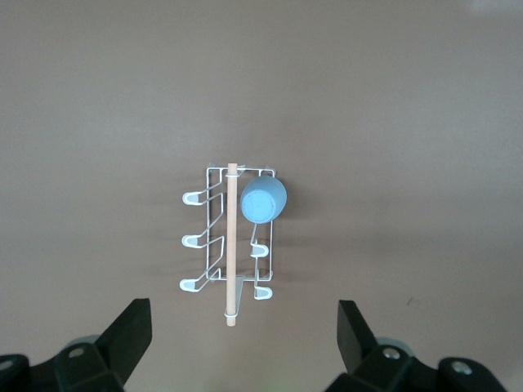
How far ahead, along the approach direction, is the cup holder located at x=231, y=245 from the gripper fingers? -> Roughly 304 mm
What side-to-side motion aligns the claw with the cup holder located at x=231, y=245? -> Left: 38 mm
